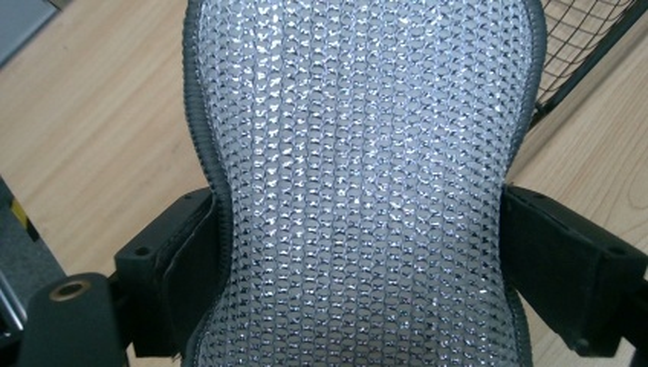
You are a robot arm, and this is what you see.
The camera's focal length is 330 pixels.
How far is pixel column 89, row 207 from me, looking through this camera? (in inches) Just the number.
10.6
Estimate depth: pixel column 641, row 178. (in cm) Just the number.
20.0
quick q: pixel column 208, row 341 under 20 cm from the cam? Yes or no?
Yes
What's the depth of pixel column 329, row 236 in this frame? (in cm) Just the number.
7.9
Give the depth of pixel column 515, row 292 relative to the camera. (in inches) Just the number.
3.3
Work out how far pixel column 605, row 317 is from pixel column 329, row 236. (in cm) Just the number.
5.5
